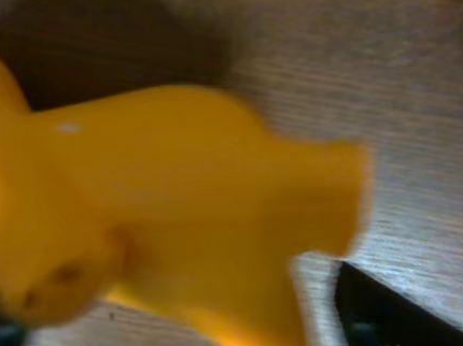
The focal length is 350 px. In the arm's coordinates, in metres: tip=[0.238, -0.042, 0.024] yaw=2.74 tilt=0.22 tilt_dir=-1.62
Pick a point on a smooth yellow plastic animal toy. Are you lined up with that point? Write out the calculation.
Smooth yellow plastic animal toy: pixel (143, 211)
Where the gripper would land: (183, 281)
Offset right in the image ≈ -0.008 m
Offset up in the image ≈ 0.026 m
Image right, in the arm's axes = (cos(yaw), sin(yaw)) = (cos(2.74), sin(2.74)) = (-0.920, 0.391)
Image up, in the arm's axes = (-sin(yaw), cos(yaw)) = (-0.391, -0.920)
Move = offset right · image right + offset up · image up = -0.008 · (-0.920, 0.391) + 0.026 · (-0.391, -0.920) = (-0.003, -0.027) m
Target = tip + move = (0.238, -0.042) + (-0.003, -0.027) = (0.235, -0.069) m
Distance to move = √((-0.003)² + (-0.027)²) = 0.027 m
Lined up (within 0.02 m)? 0.027 ≥ 0.02, so no
